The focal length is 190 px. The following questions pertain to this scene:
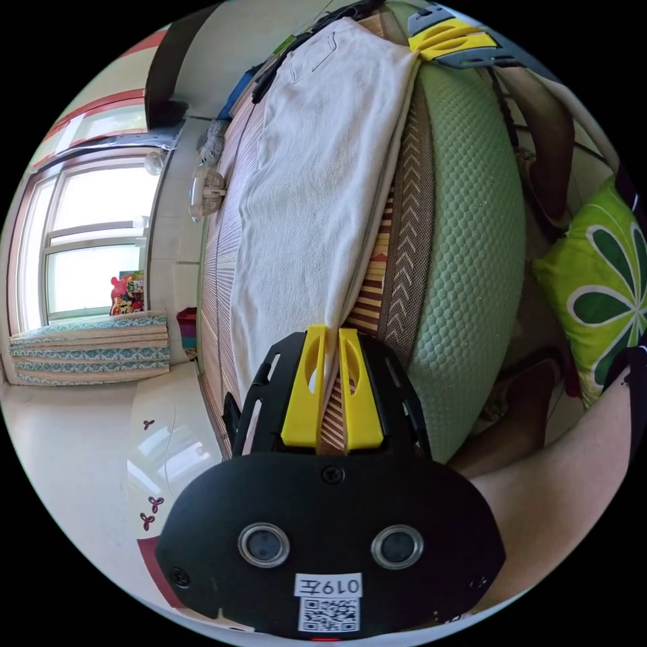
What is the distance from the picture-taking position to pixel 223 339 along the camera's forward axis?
767mm

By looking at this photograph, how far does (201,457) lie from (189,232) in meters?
2.16

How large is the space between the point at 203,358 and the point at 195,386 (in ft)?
1.08

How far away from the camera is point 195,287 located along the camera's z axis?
1.86m

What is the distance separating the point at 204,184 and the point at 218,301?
757 mm

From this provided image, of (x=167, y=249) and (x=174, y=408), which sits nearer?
(x=174, y=408)

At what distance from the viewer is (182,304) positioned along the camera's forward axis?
1.82m

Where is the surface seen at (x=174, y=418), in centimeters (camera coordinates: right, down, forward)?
(-125.2, 73.8, 114.9)

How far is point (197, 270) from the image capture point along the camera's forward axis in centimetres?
181.7

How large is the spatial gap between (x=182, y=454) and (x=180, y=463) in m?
0.07

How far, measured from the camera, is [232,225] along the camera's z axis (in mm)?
557

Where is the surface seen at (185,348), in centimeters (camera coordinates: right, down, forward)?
(-175.6, 25.4, 195.8)

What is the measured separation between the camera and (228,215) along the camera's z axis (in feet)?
2.07

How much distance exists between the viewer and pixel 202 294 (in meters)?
1.44

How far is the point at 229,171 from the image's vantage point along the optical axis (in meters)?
0.77

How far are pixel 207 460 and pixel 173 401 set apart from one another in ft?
2.65

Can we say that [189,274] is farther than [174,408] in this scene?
Yes

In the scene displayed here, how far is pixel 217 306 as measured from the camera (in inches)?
32.71

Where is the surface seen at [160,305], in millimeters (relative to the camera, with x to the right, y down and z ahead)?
(-1908, -258, 1662)

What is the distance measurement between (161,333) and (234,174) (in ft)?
6.08
